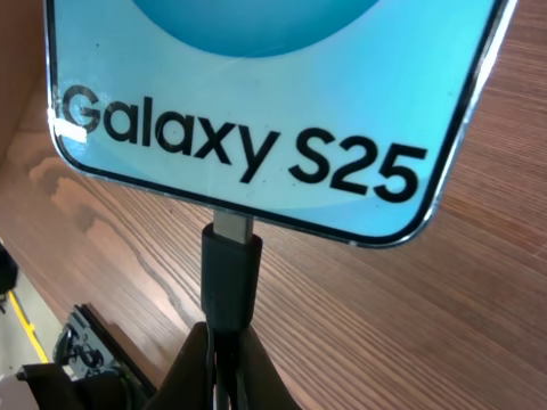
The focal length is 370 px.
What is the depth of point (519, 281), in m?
0.290
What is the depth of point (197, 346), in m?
0.077
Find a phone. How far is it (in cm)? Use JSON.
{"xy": [277, 109], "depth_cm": 5.6}
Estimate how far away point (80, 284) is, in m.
0.576
